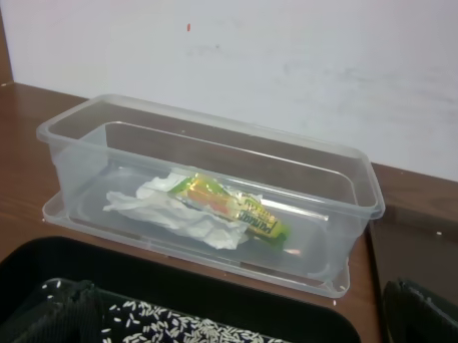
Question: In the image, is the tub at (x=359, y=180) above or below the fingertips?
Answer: above

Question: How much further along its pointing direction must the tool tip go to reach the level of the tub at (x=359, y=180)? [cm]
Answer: 24.7

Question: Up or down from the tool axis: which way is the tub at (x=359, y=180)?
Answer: down

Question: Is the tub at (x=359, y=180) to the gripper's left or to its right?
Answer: right

